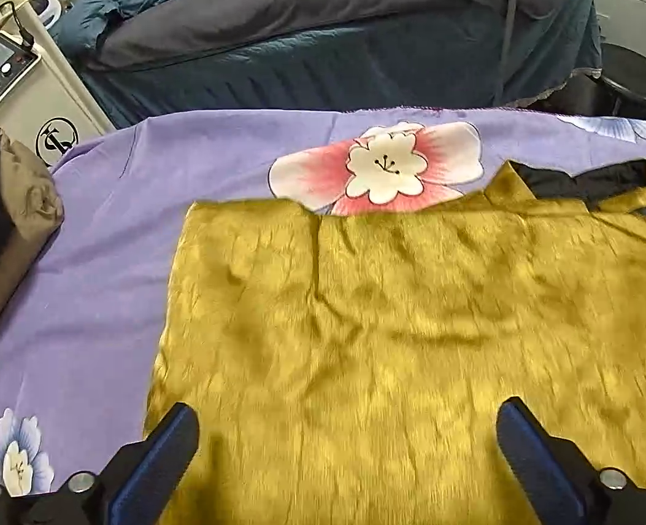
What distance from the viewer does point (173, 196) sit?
1.111ft

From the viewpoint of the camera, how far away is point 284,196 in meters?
0.301

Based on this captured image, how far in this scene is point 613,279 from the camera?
150mm

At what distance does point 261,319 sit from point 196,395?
4.3 cm

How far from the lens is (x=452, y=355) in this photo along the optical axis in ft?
0.482

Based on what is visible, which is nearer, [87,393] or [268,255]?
[268,255]

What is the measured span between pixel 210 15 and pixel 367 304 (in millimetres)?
962

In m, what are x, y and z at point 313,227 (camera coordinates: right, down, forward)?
(-0.005, -0.018, 0.190)

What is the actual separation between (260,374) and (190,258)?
6.9 cm

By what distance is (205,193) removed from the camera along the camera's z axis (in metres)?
0.323

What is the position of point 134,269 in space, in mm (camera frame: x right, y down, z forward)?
(-168, 3, 306)

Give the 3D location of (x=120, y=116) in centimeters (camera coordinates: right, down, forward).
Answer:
(-81.4, -59.7, 127.7)

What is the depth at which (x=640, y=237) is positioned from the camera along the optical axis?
0.158m

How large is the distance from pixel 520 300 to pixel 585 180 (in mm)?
167

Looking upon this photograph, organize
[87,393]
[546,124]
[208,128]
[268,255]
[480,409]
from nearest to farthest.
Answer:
[480,409], [268,255], [87,393], [546,124], [208,128]

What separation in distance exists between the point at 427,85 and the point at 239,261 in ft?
2.337

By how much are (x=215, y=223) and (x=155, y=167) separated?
0.249 metres

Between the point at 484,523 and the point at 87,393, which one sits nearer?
the point at 484,523

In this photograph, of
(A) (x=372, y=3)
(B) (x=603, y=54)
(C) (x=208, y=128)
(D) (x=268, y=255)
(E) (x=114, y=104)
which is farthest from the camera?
(E) (x=114, y=104)

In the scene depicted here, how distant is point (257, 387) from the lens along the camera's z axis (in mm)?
144

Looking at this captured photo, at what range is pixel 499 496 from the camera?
10.7 cm

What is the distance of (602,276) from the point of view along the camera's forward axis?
0.500 feet

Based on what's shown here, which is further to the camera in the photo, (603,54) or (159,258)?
(603,54)
